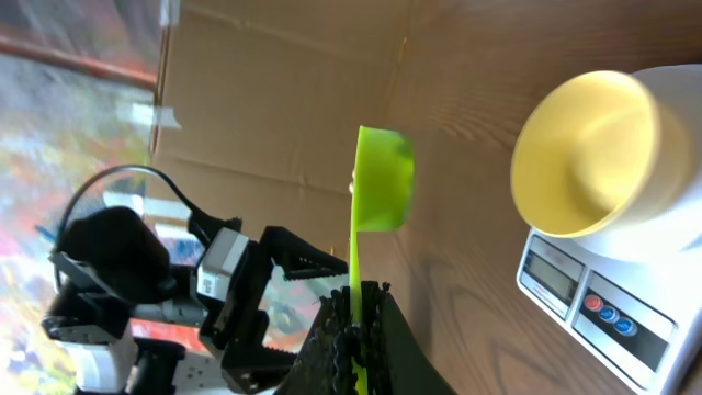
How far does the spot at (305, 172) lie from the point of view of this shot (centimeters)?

104.7 centimeters

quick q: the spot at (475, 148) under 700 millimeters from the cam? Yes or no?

Yes

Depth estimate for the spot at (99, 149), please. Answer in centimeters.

95.4 centimeters

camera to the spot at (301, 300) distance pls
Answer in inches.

46.7 inches

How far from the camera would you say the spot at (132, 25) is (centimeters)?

87.8 centimeters

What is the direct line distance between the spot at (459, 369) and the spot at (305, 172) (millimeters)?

708 millimeters

